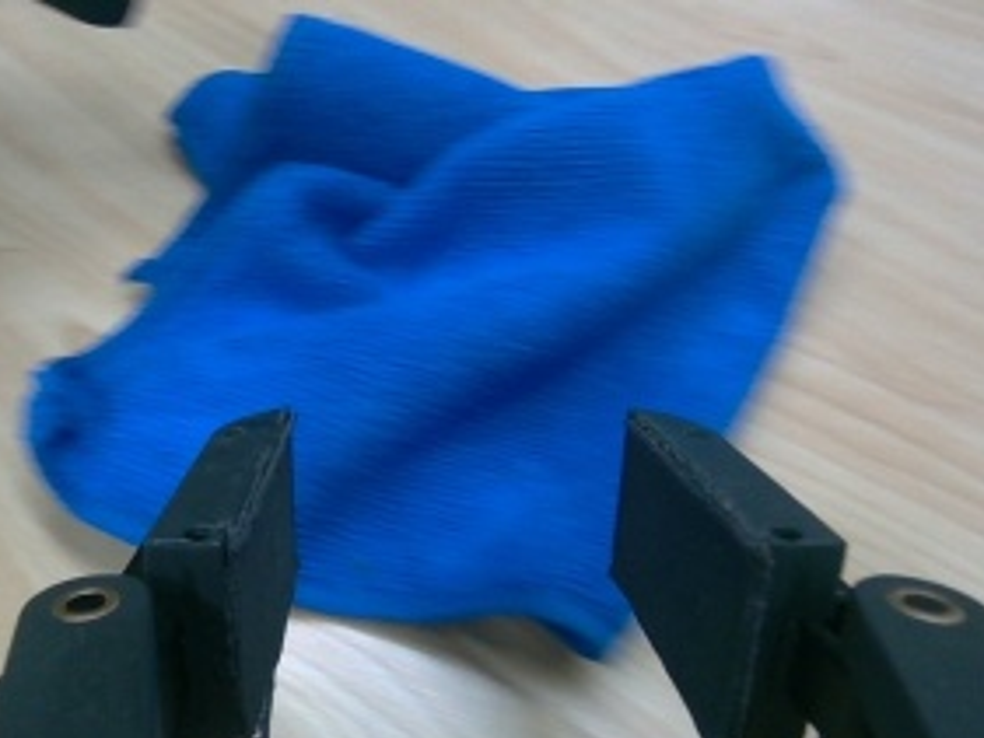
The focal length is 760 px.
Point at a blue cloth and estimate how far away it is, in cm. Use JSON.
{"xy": [481, 264], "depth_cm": 18.1}
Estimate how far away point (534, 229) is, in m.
0.181
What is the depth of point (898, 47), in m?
0.292
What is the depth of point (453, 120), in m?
0.196
